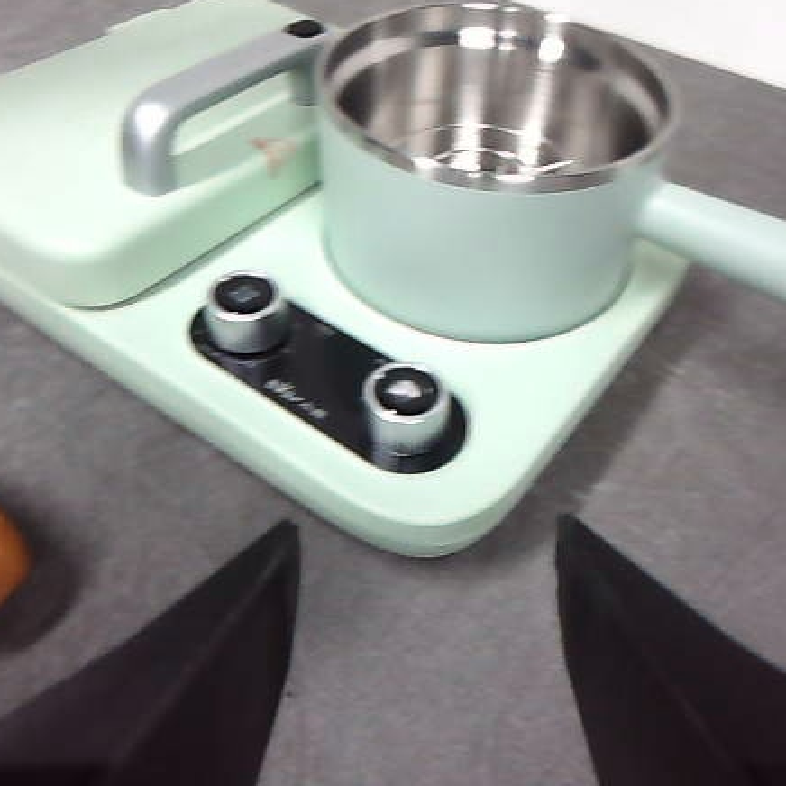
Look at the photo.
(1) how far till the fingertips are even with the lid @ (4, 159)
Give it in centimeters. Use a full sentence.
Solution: The forward offset of the lid @ (4, 159) from the gripper's fingertips along the tool axis is 28.2 centimeters.
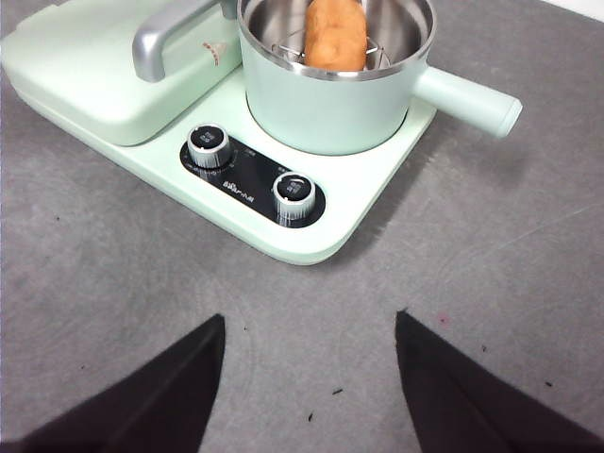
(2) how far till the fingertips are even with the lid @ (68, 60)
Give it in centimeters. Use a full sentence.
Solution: The forward offset of the lid @ (68, 60) from the gripper's fingertips along the tool axis is 28.7 centimeters.
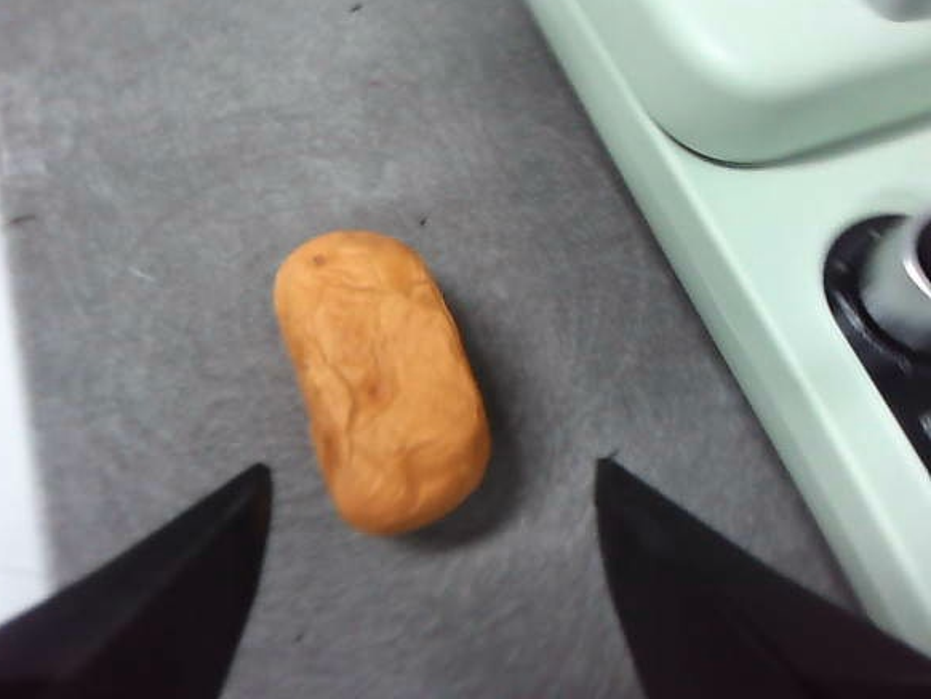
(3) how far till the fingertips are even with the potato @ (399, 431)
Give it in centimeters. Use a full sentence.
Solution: The forward offset of the potato @ (399, 431) from the gripper's fingertips along the tool axis is 5.6 centimeters.
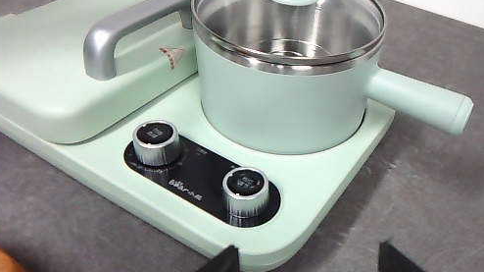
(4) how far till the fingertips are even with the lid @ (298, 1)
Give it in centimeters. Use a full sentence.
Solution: The forward offset of the lid @ (298, 1) from the gripper's fingertips along the tool axis is 25.2 centimeters.
